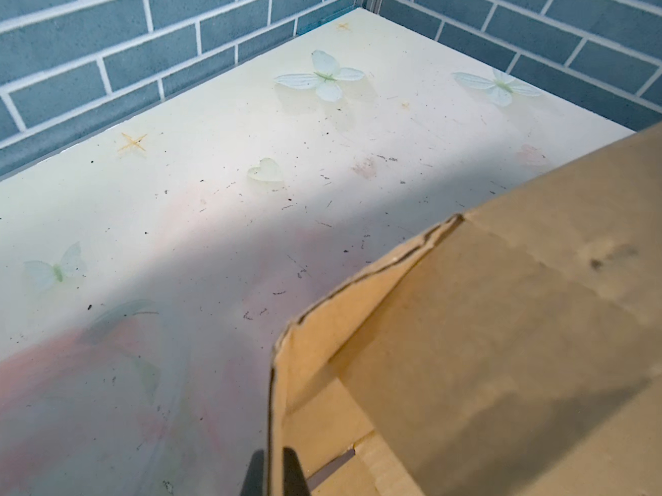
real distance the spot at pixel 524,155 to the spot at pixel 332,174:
22.8 centimeters
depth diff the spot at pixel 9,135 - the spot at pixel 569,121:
-21.6 centimeters
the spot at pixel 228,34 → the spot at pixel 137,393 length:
42.1 centimeters
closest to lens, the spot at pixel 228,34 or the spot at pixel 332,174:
the spot at pixel 332,174
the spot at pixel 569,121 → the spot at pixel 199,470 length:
54.7 centimeters
